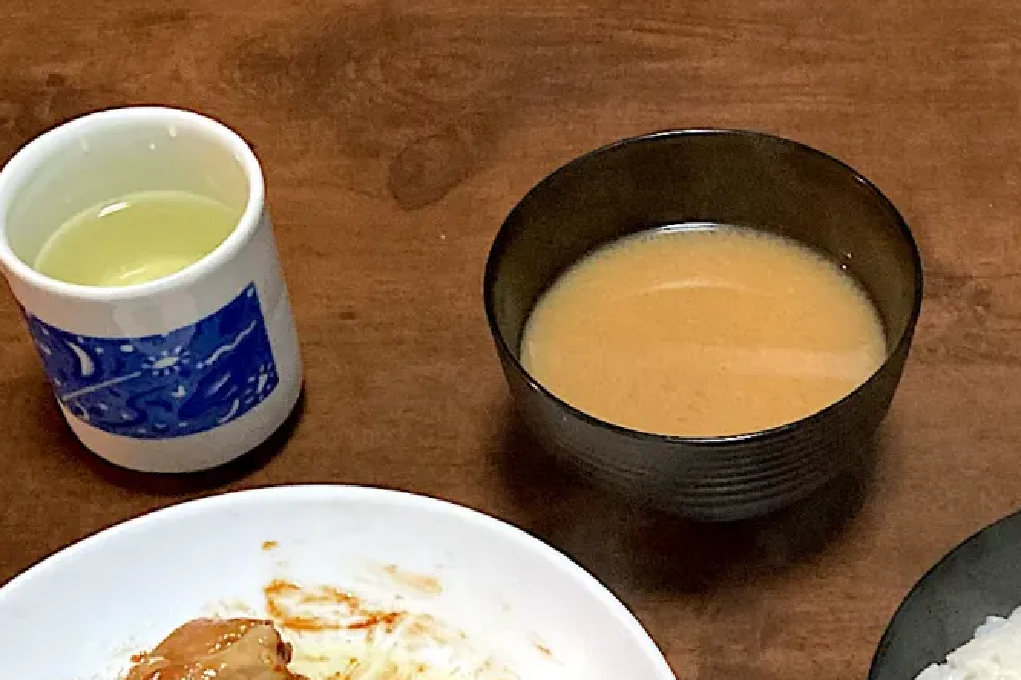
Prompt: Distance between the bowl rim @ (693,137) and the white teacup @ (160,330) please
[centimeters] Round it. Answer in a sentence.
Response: The 3D distance between the bowl rim @ (693,137) and the white teacup @ (160,330) comes to 14 cm.

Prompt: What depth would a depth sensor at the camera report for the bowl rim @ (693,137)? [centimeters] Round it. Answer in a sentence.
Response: From where the picture was taken, the bowl rim @ (693,137) is about 63 cm away.

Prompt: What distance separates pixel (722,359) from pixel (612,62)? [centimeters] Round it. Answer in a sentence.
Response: As the crow flies, pixel (722,359) to pixel (612,62) is 15 cm.

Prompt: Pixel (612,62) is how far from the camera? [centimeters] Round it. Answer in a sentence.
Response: The camera is separated from pixel (612,62) by 73 cm.

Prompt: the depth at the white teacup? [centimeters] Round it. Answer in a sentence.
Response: Along the camera's viewing axis, the white teacup is 60 cm out.

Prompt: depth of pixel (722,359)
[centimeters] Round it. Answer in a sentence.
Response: The distance between the lens and pixel (722,359) is 63 cm.

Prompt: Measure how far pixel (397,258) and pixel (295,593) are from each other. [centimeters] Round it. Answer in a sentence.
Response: Pixel (397,258) and pixel (295,593) sit about 12 cm from each other.

